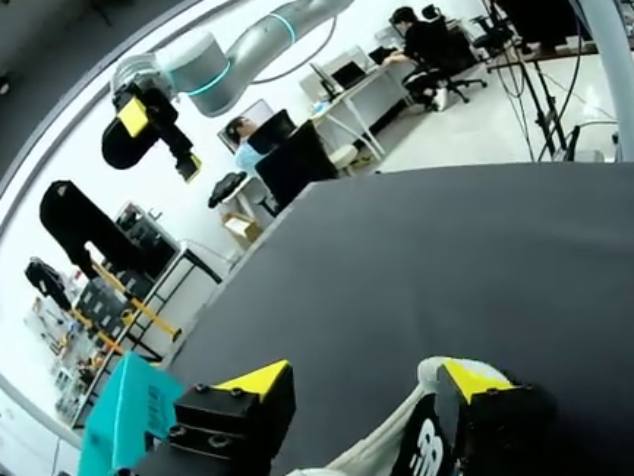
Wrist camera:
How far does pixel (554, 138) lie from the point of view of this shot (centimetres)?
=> 99.5
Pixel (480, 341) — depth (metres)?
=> 0.250
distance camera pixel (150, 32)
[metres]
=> 2.195
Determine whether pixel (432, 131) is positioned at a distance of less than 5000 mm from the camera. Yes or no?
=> yes
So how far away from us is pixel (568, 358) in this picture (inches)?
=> 6.9
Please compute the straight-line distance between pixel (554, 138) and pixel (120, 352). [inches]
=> 131.2
